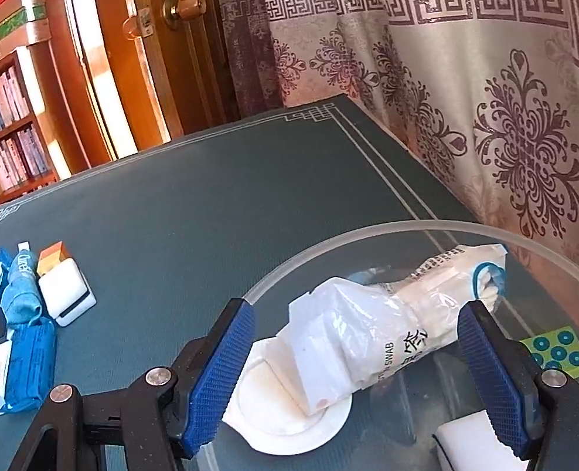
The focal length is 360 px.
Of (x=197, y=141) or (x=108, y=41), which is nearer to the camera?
(x=197, y=141)

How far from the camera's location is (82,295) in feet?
0.932

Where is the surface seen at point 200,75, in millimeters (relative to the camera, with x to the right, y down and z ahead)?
(-217, -359, 757)

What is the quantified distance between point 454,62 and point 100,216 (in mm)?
442

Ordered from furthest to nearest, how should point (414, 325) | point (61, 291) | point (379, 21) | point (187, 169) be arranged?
point (187, 169)
point (379, 21)
point (61, 291)
point (414, 325)

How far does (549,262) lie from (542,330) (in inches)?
1.69

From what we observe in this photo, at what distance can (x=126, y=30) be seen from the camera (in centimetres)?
61.5

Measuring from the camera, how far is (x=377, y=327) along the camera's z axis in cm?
14.7

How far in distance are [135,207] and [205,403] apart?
0.398m

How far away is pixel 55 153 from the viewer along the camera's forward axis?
1.192 m

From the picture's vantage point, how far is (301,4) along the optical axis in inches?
22.00

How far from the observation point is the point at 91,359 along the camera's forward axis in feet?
0.804

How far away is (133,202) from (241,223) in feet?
0.620

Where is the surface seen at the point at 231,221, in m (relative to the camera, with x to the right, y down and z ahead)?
(-0.057, -0.013, 0.353)

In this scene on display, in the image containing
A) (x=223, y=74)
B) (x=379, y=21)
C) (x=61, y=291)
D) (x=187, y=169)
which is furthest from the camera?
(x=223, y=74)

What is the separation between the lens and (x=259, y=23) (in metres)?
0.795

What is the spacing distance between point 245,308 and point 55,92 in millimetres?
1585

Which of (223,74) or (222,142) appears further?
(223,74)

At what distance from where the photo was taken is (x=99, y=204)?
1.525 feet

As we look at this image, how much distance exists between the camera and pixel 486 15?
193 mm

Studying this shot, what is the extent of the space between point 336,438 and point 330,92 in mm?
625

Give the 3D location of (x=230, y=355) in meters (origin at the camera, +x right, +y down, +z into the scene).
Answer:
(-0.018, 0.034, 0.100)
